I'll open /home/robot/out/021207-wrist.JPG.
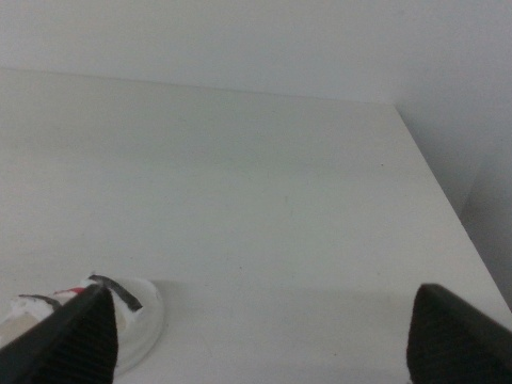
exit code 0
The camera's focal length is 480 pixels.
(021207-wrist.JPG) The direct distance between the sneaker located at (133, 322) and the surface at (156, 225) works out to 10.2 centimeters.
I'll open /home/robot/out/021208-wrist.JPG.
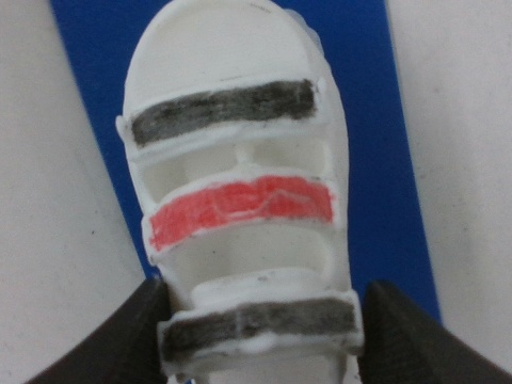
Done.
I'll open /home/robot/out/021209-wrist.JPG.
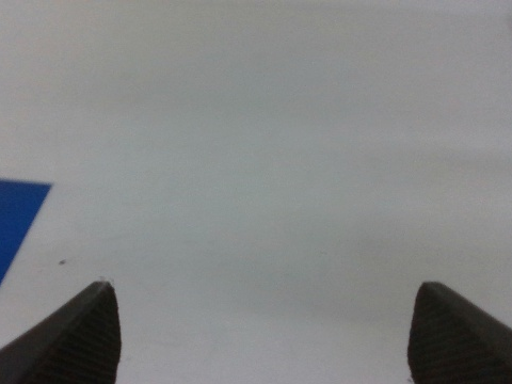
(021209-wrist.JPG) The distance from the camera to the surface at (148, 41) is 51.4 centimeters.
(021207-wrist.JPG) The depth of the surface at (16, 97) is 53.2 centimeters.
